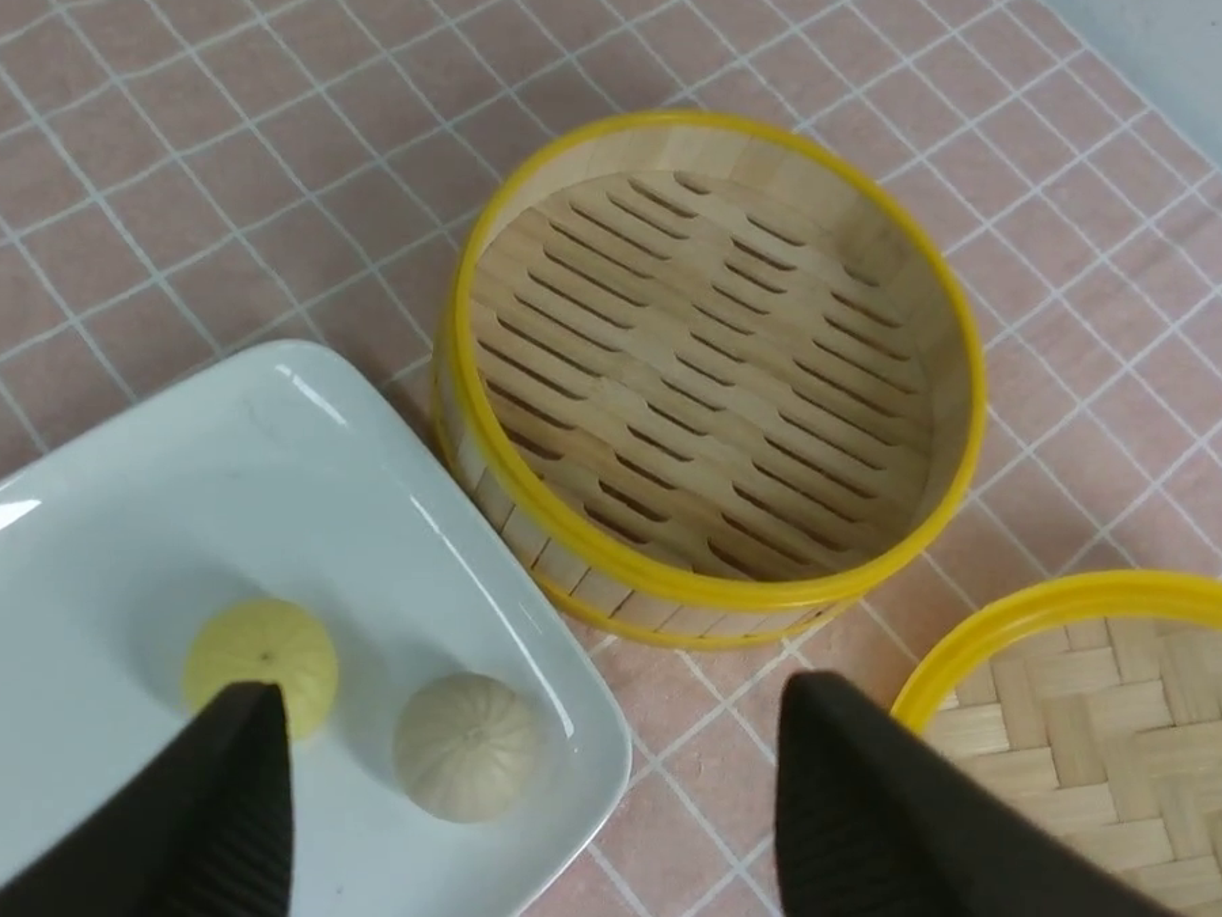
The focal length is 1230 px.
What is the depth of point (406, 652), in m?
0.482
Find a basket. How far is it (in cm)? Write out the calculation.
Location: (710, 391)
Edge pixels: (532, 159), (872, 586)
Apparent size = √((872 − 532)² + (586 − 159)²) = 546 px
Physical size ≈ 22.3 cm
Depth = focal length × physical size ÷ apparent size = 1230 × 22.3 ÷ 546 = 50.2 cm
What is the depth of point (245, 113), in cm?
59.2
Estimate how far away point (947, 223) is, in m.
0.628
